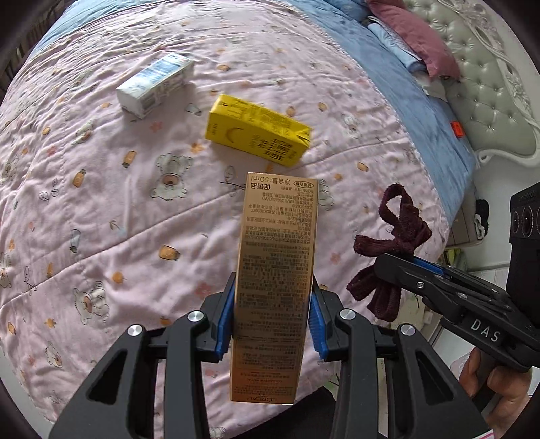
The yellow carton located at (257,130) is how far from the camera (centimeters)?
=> Approximately 21.2cm
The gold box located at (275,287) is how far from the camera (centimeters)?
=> Approximately 9.4cm
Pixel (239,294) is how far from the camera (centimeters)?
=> Approximately 9.2cm
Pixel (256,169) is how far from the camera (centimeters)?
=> Approximately 25.1cm
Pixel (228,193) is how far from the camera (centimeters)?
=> Approximately 23.2cm
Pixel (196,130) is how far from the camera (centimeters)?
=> Approximately 23.2cm
